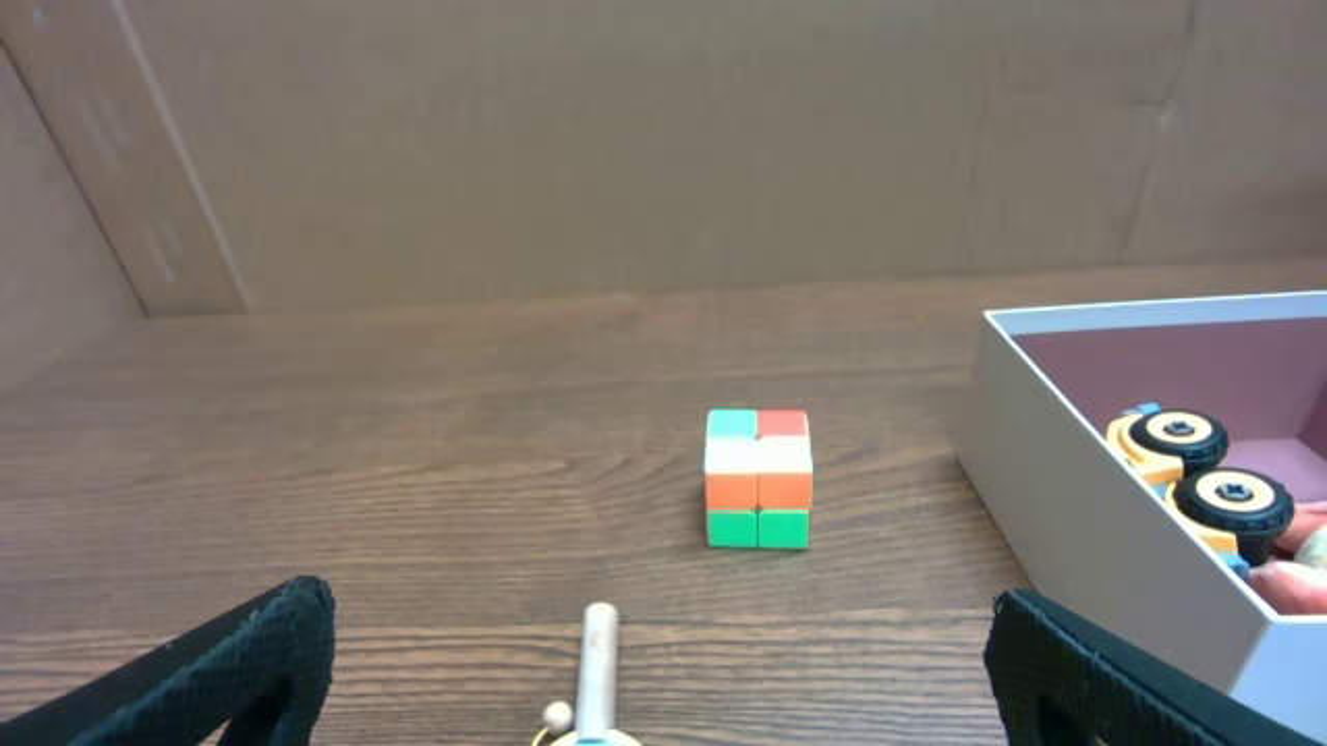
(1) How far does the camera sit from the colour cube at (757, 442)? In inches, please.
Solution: Close to 12.6in.
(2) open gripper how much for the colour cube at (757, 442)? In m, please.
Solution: Roughly 0.048m.
